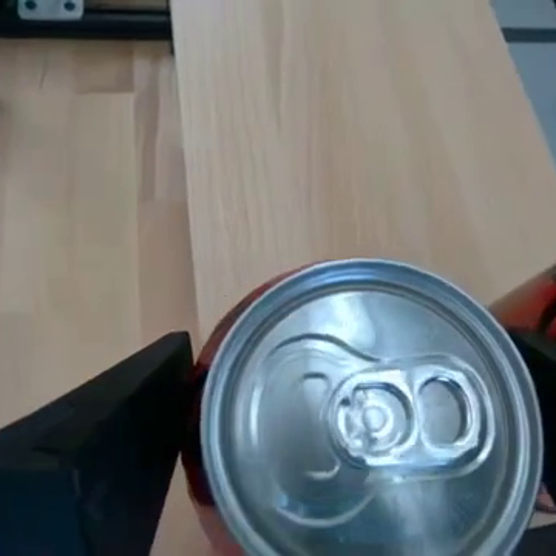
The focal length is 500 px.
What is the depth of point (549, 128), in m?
1.740
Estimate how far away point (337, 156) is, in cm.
24.8
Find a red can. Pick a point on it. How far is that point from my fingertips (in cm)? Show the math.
Where the fingertips would meet: pixel (347, 363), depth ≈ 10.9 cm
Red can: pixel (366, 408), depth ≈ 7.8 cm
Ahead = object depth - fingertip depth = 7.8 - 10.9 = -3.1 cm
Right of the fingertips ≈ 0.0 cm
Down from the fingertips ≈ 0.2 cm
Total distance = √(ahead² + right² + down²) = √((-3.1)² + 0.0² + 0.2²) = 3.1 cm
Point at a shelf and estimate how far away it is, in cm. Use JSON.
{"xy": [348, 147], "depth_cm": 25.1}
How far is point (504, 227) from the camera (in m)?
0.247
